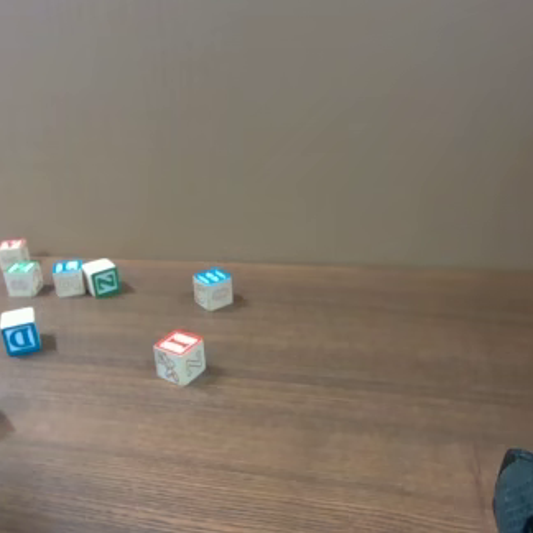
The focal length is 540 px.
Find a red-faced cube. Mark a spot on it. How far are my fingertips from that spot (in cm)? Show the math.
Where the fingertips would meet: at (237, 473), depth ≈ 9.5 cm
Red-faced cube: at (180, 347), depth ≈ 41.9 cm
Forward = object depth - fingertip depth = 41.9 - 9.5 = 32.4 cm
Right of the fingertips ≈ -4.6 cm
Down from the fingertips ≈ 2.0 cm
Distance = √(forward² + right² + down²) = √(32.4² + (-4.6)² + 2.0²) = 32.8 cm
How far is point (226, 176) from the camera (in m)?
0.604
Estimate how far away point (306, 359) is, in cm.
44.8
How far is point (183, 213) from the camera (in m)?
0.635
